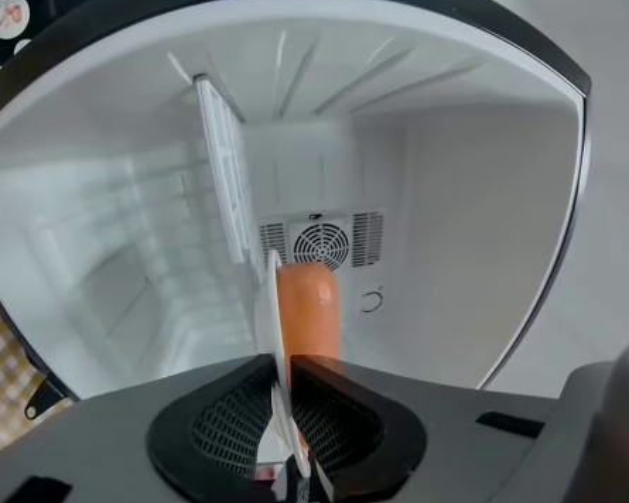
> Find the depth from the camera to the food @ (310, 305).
About 12.1 centimetres from the camera.
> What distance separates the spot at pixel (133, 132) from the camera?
Its depth is about 12.2 centimetres.
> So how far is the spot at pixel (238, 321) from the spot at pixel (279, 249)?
Around 15.8 centimetres.
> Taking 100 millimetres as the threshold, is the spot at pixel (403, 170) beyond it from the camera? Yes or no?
yes
